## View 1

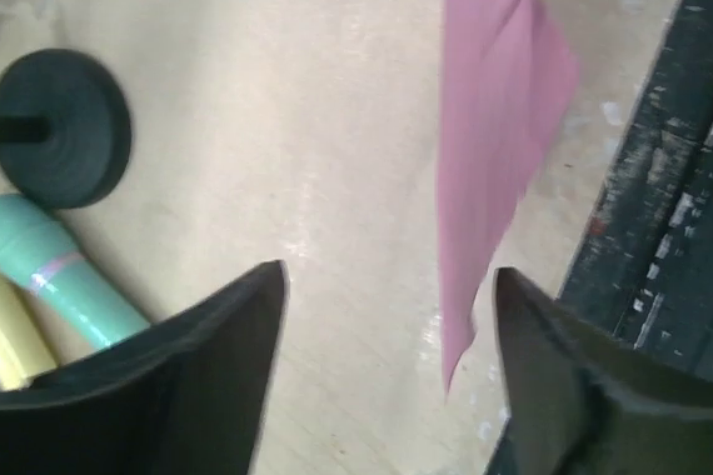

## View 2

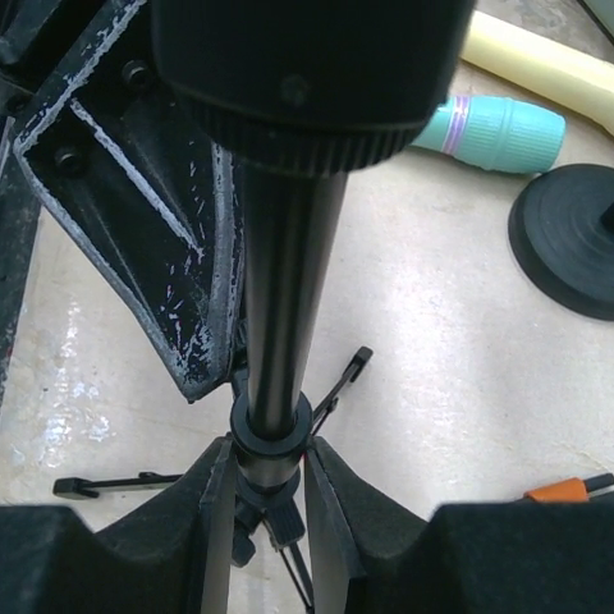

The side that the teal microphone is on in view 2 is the right.
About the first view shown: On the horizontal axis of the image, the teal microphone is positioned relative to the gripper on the left.
